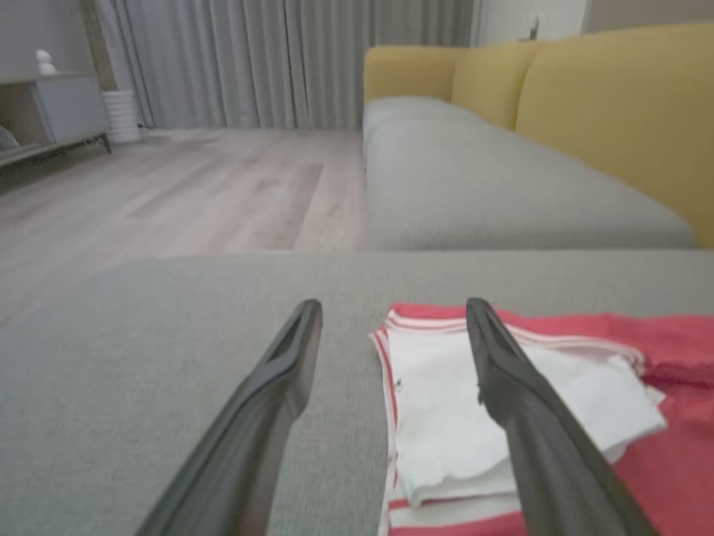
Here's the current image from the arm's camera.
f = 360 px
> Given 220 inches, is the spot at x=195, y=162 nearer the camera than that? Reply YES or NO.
YES
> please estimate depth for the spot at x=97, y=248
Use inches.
52.6 inches from the camera.
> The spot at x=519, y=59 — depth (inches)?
57.9 inches, roughly.
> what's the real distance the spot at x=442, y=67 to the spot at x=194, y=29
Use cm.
About 223.8 centimeters.
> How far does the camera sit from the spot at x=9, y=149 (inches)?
Somewhere near 80.7 inches.
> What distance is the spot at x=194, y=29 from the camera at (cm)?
Looks like 328.6 centimeters.
